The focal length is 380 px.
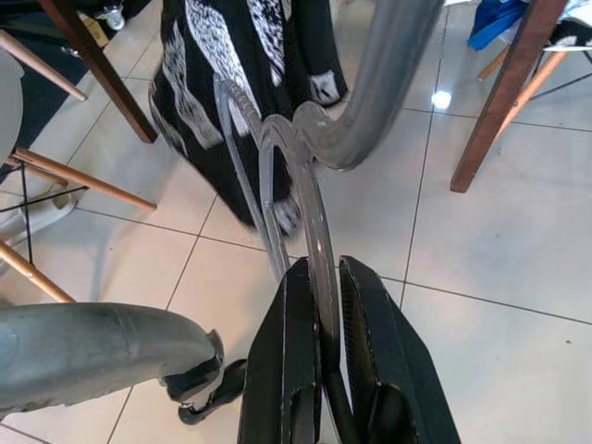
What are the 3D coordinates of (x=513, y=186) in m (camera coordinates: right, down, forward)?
(0.583, -0.084, 1.001)

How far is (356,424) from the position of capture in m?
0.073

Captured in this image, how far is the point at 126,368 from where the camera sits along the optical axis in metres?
0.408

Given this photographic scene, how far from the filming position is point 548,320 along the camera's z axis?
808 mm

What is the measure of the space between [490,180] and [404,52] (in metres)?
1.101

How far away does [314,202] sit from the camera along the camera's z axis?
8.9 centimetres

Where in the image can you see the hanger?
(388, 83)

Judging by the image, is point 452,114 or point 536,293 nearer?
point 536,293

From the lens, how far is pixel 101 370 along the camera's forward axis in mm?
378

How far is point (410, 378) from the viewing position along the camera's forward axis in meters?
0.066

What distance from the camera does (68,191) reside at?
1.129 m

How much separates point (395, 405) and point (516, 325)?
89.7 centimetres

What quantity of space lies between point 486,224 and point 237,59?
831mm

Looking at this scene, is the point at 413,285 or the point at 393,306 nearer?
the point at 393,306

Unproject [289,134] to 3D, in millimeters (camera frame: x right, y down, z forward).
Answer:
(-2, -20, 92)

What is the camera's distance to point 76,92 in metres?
1.322

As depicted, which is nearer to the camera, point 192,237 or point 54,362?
point 54,362

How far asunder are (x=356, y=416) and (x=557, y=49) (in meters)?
0.861
